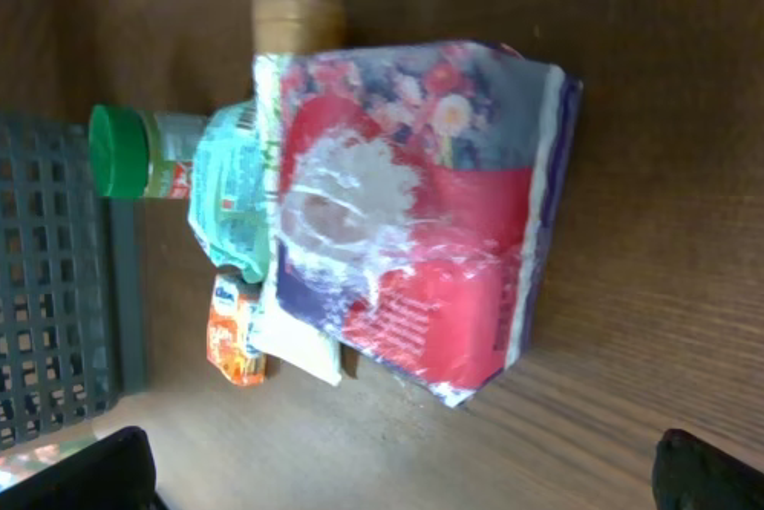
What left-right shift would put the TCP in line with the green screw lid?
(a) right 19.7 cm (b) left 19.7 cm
(b)
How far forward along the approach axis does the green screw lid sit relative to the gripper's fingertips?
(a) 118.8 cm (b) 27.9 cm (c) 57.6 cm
(b)
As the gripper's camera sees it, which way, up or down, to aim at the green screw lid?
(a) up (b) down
(a)
